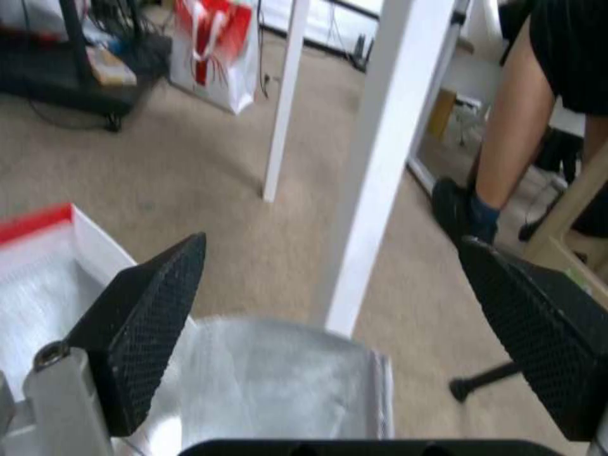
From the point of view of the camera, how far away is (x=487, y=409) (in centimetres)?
52.5

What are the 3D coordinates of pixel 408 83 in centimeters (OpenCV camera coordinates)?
(6.0, -6.4, 17.9)

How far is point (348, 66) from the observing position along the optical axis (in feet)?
8.56

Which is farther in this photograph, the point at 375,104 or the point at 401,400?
the point at 401,400

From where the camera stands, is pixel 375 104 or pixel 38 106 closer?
pixel 375 104

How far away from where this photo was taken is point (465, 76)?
1.21m

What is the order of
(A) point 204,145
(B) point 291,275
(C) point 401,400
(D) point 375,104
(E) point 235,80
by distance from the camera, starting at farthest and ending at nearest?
(E) point 235,80, (A) point 204,145, (B) point 291,275, (C) point 401,400, (D) point 375,104

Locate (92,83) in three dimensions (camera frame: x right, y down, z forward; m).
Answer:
(-0.578, -0.298, 0.827)

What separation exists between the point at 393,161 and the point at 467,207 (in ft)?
2.93

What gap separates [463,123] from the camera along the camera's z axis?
2143 mm

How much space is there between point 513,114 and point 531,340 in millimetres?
902

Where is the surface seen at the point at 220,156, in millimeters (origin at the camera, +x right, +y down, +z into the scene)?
(-254, -164, 918)

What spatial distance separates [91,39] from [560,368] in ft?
4.11

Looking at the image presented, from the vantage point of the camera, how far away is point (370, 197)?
0.680 ft

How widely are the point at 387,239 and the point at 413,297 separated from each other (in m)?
0.18

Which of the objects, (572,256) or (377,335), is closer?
(377,335)

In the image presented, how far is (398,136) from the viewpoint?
192mm

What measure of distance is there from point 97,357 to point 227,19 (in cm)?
115.9

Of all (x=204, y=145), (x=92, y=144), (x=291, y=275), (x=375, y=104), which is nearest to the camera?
(x=375, y=104)

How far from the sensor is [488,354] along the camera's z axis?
2.022 feet

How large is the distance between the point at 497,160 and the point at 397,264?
38.3cm

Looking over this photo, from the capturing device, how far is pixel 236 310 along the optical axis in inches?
20.89

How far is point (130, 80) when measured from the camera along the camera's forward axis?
0.88m
